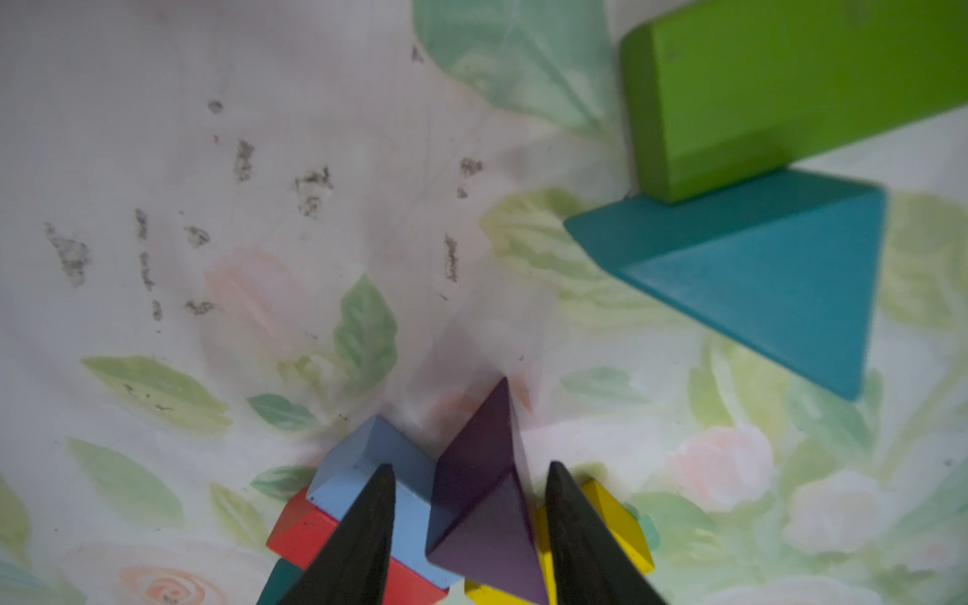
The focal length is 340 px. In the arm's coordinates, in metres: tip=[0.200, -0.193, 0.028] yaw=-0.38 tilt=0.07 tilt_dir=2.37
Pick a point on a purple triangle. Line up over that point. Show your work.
Purple triangle: pixel (487, 503)
Where the gripper would land: (473, 484)
Gap right in the picture ≈ 0.004 m
Gap up in the picture ≈ 0.010 m, ignoring height (the point only appears below the landing spot because of the viewpoint)
Picture right, in the arm's axes = (cos(yaw), sin(yaw)) = (cos(-0.38), sin(-0.38)) = (0.929, -0.371)
Picture up, in the arm's axes = (-sin(yaw), cos(yaw)) = (0.371, 0.929)
Move = gap right × picture right + gap up × picture up = 0.004 × (0.929, -0.371) + 0.010 × (0.371, 0.929) = (0.007, 0.008) m
Goal = tip + move = (0.200, -0.193) + (0.007, 0.008) = (0.207, -0.185) m
Distance to move = √(0.007² + 0.008²) = 0.011 m
Lined up already (within 0.02 m)? 0.011 < 0.02, so yes
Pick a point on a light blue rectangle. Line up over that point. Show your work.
Light blue rectangle: pixel (411, 513)
Where the gripper would land: (473, 484)
Gap right in the picture ≈ -0.019 m
Gap up in the picture ≈ -0.015 m
Picture right, in the arm's axes = (cos(yaw), sin(yaw)) = (cos(-0.38), sin(-0.38)) = (0.929, -0.371)
Picture up, in the arm's axes = (-sin(yaw), cos(yaw)) = (0.371, 0.929)
Move = gap right × picture right + gap up × picture up = -0.019 × (0.929, -0.371) + (-0.015) × (0.371, 0.929) = (-0.023, -0.007) m
Goal = tip + move = (0.200, -0.193) + (-0.023, -0.007) = (0.177, -0.200) m
Distance to move = √((-0.023)² + (-0.007)²) = 0.024 m
Lined up already (within 0.02 m)? 0.024 ≥ 0.02, so no
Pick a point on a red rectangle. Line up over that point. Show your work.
Red rectangle: pixel (309, 534)
Where the gripper would land: (473, 484)
Gap right in the picture ≈ -0.052 m
Gap up in the picture ≈ -0.026 m
Picture right, in the arm's axes = (cos(yaw), sin(yaw)) = (cos(-0.38), sin(-0.38)) = (0.929, -0.371)
Picture up, in the arm's axes = (-sin(yaw), cos(yaw)) = (0.371, 0.929)
Move = gap right × picture right + gap up × picture up = -0.052 × (0.929, -0.371) + (-0.026) × (0.371, 0.929) = (-0.058, -0.005) m
Goal = tip + move = (0.200, -0.193) + (-0.058, -0.005) = (0.142, -0.198) m
Distance to move = √((-0.058)² + (-0.005)²) = 0.058 m
Lined up already (within 0.02 m)? 0.058 ≥ 0.02, so no
